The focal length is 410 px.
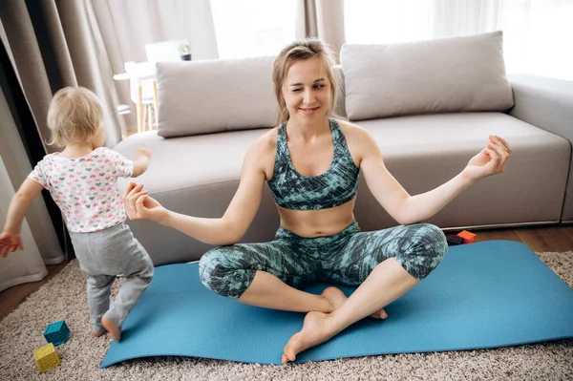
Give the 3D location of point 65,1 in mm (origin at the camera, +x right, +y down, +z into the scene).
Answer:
(-1077, -921, 1975)

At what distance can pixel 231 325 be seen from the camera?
1239 mm

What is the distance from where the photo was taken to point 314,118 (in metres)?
1.16

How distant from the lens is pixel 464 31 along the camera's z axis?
11.3 feet

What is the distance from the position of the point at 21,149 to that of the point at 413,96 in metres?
1.82

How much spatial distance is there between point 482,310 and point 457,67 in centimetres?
131

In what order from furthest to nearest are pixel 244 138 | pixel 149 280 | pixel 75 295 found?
pixel 244 138
pixel 75 295
pixel 149 280

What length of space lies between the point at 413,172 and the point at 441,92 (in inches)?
24.8

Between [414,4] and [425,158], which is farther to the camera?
[414,4]

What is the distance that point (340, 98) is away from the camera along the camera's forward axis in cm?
215

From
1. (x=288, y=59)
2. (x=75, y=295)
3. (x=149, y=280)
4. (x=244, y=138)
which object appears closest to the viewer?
(x=288, y=59)

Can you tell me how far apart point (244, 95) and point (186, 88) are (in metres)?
0.29

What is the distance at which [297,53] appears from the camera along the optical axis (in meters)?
1.12

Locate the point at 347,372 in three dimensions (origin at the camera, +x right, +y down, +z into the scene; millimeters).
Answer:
(160, 482, 1070)

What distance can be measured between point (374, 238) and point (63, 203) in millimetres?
940

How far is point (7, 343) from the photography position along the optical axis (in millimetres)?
1359

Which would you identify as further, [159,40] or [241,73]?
[159,40]

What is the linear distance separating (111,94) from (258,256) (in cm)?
167

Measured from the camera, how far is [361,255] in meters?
1.22

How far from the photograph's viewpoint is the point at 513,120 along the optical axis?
188 centimetres

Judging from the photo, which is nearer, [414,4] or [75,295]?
[75,295]

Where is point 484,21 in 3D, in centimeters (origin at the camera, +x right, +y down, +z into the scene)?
(166, -142, 339)

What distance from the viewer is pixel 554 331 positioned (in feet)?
3.58
